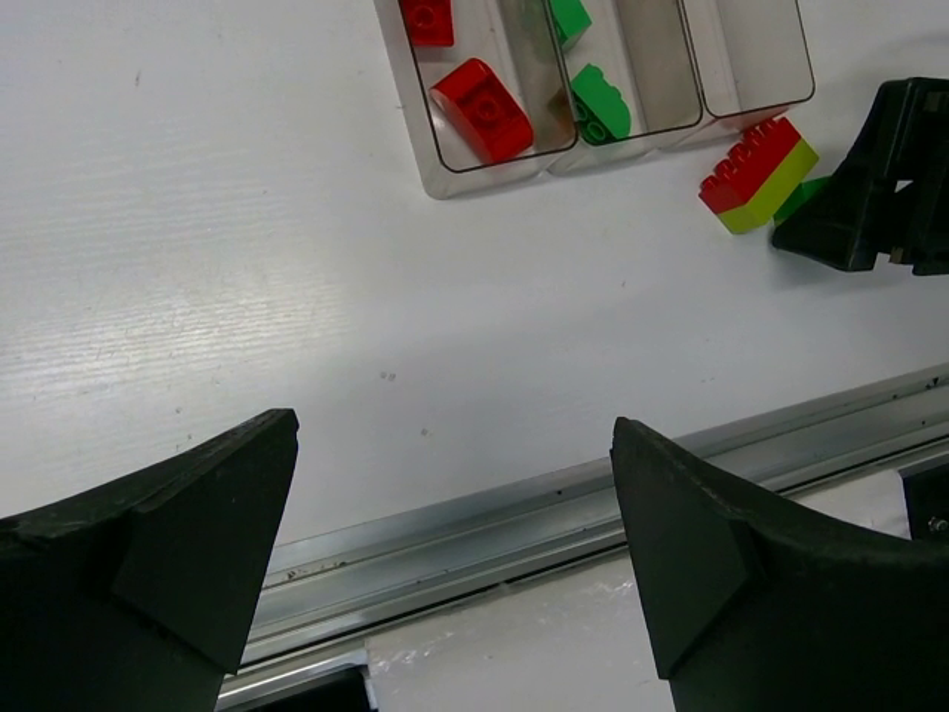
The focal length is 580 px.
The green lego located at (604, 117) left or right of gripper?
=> Right.
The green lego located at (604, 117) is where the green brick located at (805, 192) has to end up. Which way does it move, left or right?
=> Left.
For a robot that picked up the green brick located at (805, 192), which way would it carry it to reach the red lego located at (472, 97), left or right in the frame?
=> Left.
